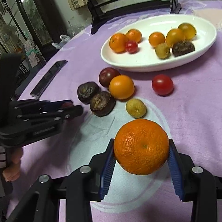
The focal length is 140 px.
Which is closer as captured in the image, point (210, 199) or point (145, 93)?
point (210, 199)

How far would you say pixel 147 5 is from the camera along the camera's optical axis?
1.355 ft

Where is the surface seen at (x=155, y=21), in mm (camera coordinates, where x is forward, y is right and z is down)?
(336, 113, -256)

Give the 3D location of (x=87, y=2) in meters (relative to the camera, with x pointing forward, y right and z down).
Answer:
(0.485, -0.129, -0.460)

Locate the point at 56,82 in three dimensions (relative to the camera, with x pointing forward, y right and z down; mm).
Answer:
(397, -165, -80)

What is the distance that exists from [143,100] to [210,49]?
171mm

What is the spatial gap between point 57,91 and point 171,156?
1.093 ft

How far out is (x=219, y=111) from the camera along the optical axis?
0.467 ft

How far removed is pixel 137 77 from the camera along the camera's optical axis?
0.811 ft

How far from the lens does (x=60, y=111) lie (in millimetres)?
203

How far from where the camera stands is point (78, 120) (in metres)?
0.252

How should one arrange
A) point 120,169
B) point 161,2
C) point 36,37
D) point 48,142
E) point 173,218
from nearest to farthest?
point 173,218, point 120,169, point 48,142, point 161,2, point 36,37

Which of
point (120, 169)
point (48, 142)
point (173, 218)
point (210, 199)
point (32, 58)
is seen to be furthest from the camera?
point (32, 58)

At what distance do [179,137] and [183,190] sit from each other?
4.06 inches

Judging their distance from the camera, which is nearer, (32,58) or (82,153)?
(82,153)

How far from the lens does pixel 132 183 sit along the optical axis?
147 mm

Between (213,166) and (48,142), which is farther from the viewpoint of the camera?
(48,142)

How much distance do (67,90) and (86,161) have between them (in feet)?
0.651

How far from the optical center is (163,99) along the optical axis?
0.196m

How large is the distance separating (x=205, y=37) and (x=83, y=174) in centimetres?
31.0

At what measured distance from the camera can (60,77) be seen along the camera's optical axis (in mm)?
402

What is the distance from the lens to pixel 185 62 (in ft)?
0.618
